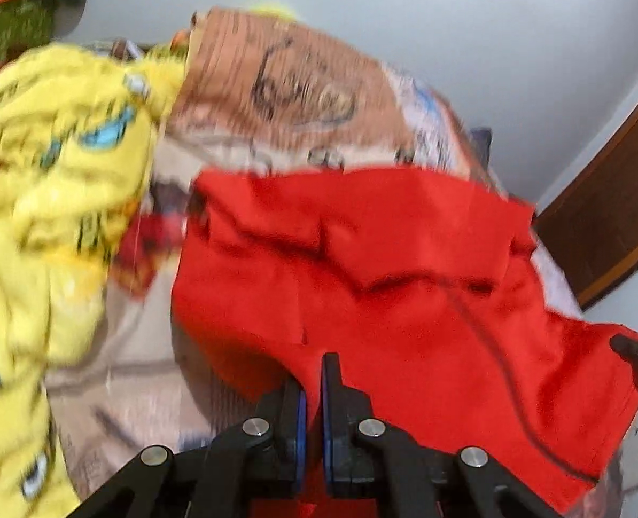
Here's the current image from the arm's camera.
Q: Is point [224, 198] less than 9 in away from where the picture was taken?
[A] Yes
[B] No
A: B
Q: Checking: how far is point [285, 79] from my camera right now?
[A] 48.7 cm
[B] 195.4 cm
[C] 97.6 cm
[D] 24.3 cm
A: A
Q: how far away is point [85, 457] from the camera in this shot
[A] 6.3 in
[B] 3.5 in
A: A
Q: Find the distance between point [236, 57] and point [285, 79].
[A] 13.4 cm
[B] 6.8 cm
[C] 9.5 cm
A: C
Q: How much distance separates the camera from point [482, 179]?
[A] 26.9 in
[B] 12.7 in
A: A
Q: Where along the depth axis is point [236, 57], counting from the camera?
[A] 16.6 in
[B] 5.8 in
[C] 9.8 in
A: A
